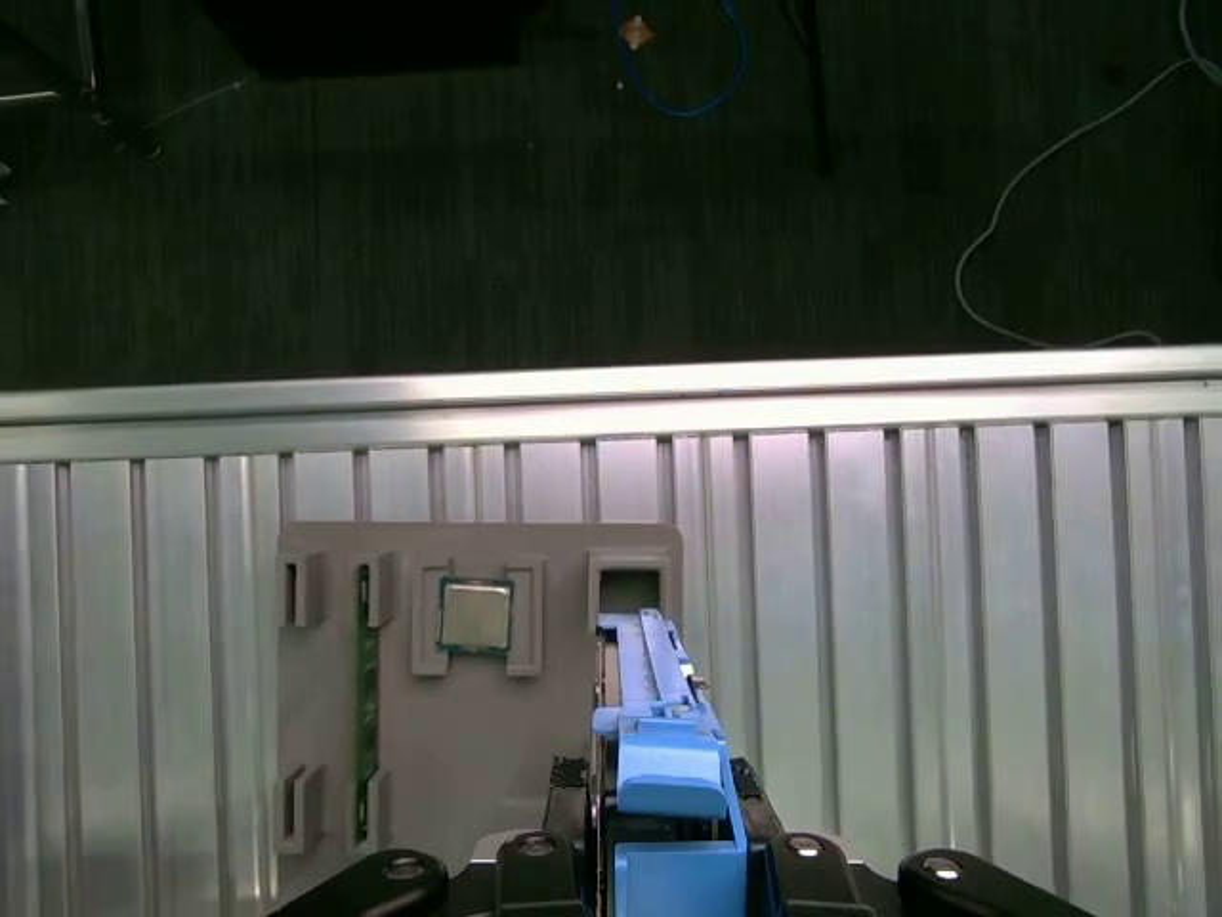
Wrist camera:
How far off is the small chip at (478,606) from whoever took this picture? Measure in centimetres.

Approximately 37.3 cm.

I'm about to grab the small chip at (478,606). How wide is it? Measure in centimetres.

Around 3.4 cm across.

